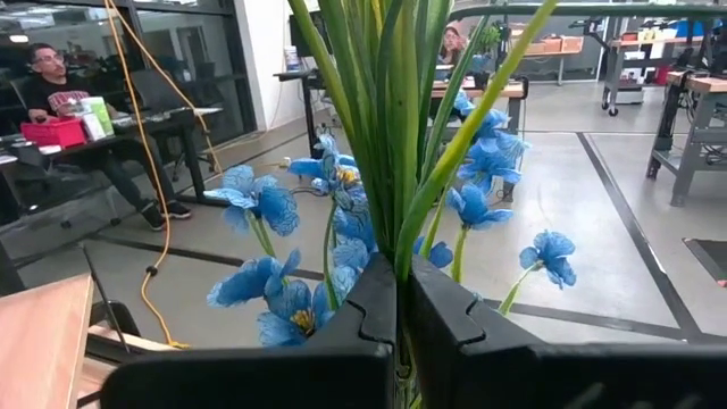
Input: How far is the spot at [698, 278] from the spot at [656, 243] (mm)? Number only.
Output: 353
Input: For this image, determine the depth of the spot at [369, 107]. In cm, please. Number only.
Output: 10.0
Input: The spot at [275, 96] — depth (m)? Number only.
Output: 4.885
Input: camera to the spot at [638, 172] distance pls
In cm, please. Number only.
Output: 319.1
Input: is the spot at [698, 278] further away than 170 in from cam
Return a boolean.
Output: False
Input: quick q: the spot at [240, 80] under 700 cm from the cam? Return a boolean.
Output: True
